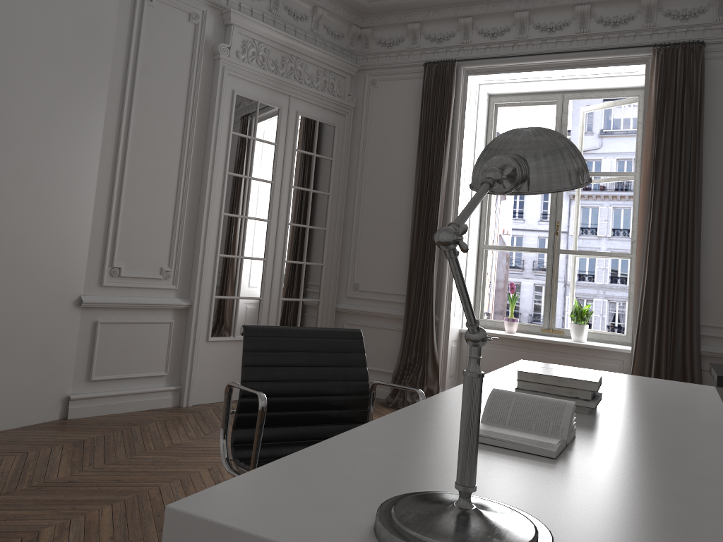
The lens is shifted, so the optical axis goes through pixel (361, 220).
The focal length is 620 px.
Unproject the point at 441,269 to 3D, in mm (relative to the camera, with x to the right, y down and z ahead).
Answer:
(719, 445, 5600)

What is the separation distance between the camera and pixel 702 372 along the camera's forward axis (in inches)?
182

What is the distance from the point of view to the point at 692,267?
461 cm

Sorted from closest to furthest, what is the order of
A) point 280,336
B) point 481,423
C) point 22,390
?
point 481,423 < point 280,336 < point 22,390

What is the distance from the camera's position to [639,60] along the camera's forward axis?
5.07 meters

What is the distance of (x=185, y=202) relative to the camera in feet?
15.8

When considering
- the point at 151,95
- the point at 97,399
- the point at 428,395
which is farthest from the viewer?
the point at 428,395

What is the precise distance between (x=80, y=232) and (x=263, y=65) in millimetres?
2053

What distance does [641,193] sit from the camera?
15.9 feet

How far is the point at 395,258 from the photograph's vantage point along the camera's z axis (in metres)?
5.83

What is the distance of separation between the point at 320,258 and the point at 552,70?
104 inches

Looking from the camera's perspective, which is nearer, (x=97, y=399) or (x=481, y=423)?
(x=481, y=423)

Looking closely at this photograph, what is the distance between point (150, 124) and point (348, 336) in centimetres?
294

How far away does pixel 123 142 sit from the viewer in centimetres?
445

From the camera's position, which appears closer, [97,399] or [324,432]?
[324,432]

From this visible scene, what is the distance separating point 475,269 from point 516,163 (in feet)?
17.0

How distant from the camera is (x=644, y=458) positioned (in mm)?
1519

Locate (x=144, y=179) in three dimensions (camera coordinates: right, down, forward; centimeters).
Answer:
(-159, -30, 456)

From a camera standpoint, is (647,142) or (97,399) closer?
(97,399)

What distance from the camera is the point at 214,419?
14.6ft

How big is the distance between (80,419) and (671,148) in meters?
4.71

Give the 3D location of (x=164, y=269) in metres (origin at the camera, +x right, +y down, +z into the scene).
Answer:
(-1.47, 0.37, 4.67)

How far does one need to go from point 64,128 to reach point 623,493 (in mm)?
3908
